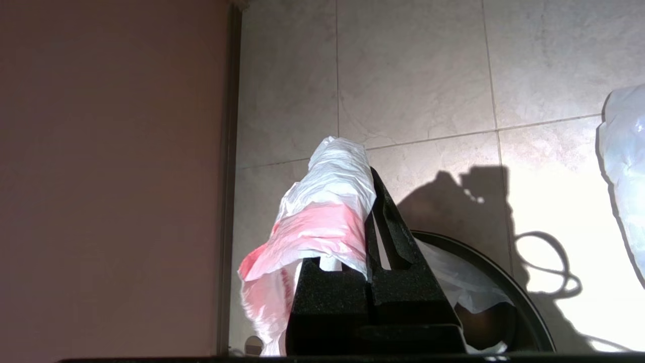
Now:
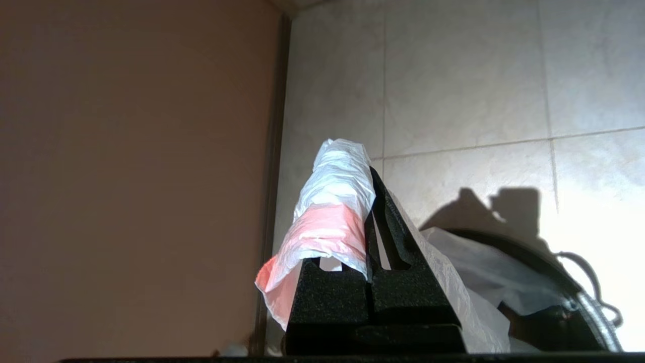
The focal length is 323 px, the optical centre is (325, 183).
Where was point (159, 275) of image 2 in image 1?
[105, 288]
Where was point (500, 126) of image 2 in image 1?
[450, 118]
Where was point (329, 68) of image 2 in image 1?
[282, 61]
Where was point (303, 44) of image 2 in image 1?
[254, 36]
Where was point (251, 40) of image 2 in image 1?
[197, 33]
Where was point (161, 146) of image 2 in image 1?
[99, 151]
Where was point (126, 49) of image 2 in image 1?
[48, 46]
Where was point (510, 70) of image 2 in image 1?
[458, 62]
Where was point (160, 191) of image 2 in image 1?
[101, 200]
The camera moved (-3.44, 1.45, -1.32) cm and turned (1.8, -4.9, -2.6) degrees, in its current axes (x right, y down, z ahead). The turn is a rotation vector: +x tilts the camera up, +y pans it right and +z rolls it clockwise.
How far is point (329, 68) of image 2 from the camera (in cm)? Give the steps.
In image 1: (282, 61)
Lens distortion: small
Corrected for the turn = (282, 61) rotated by (-1.8, 4.9, 2.6) degrees = (315, 72)
Shift in x = 315 − 329 = -14 px
Pixels from centre = 315 − 325 = -10 px
Depth = (focal length × move right − pixels from centre × move ahead) / shift = (323 × (-3.44) − (-10) × (-1.32)) / (-14) = (-1111.12 − 13.2) / (-14) = -1124.32 / (-14) = 80.3 cm
